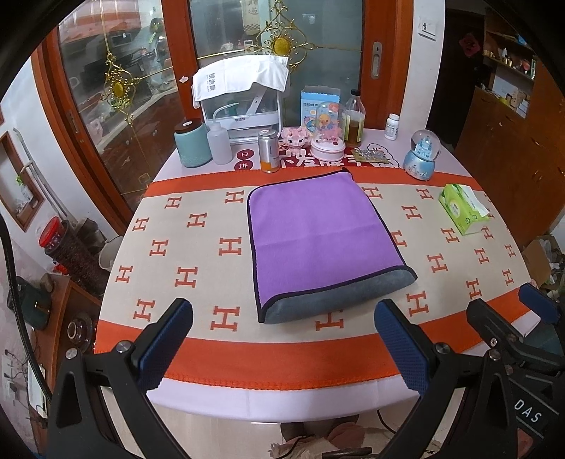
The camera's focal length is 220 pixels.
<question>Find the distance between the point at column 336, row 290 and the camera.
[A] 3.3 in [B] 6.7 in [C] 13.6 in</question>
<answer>C</answer>
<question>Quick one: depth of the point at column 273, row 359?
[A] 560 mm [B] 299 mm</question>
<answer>B</answer>
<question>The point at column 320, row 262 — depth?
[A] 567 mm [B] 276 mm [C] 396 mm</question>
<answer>C</answer>
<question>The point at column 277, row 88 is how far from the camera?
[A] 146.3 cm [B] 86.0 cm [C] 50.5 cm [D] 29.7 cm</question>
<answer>C</answer>
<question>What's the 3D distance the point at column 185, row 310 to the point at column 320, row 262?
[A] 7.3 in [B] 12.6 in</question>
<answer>B</answer>
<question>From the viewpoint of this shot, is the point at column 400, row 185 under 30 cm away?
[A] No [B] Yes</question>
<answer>A</answer>
